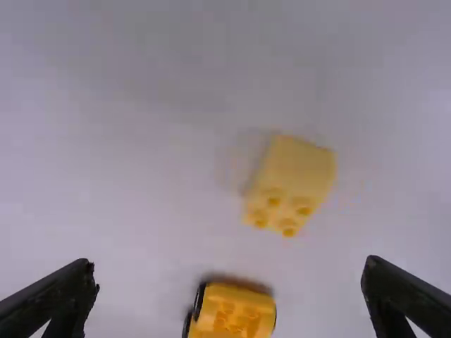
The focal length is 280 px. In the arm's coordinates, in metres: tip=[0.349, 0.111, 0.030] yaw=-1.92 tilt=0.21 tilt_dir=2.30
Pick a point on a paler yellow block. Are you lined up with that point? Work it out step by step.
Paler yellow block: at (294, 176)
Spot straight below the gripper: (240, 165)
Gap right in the image ≈ 0.026 m
Gap up in the image ≈ 0.007 m (measured parallel to the ground, though from here the point appears below the landing spot)
Image right, in the arm's axes = (cos(yaw), sin(yaw)) = (cos(-1.92), sin(-1.92)) = (-0.342, -0.940)
Image up, in the arm's axes = (-sin(yaw), cos(yaw)) = (0.940, -0.342)
Move = gap right · image right + gap up · image up = 0.026 · (-0.342, -0.940) + 0.007 · (0.940, -0.342) = (-0.002, -0.027) m
Target = tip + move = (0.349, 0.111) + (-0.002, -0.027) = (0.347, 0.084) m
Distance to move = √((-0.002)² + (-0.027)²) = 0.027 m
Lined up (within 0.02 m)? 0.027 ≥ 0.02, so no
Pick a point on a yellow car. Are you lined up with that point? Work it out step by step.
Yellow car: at (227, 311)
Spot straight below the gripper: (240, 165)
Gap right in the image ≈ -0.005 m
Gap up in the image ≈ -0.111 m
Image right, in the arm's axes = (cos(yaw), sin(yaw)) = (cos(-1.92), sin(-1.92)) = (-0.342, -0.940)
Image up, in the arm's axes = (-sin(yaw), cos(yaw)) = (0.940, -0.342)
Move = gap right · image right + gap up · image up = -0.005 · (-0.342, -0.940) + (-0.111) · (0.940, -0.342) = (-0.103, 0.043) m
Target = tip + move = (0.349, 0.111) + (-0.103, 0.043) = (0.246, 0.154) m
Distance to move = √((-0.103)² + 0.043²) = 0.112 m
Lined up (within 0.02 m)? 0.112 ≥ 0.02, so no
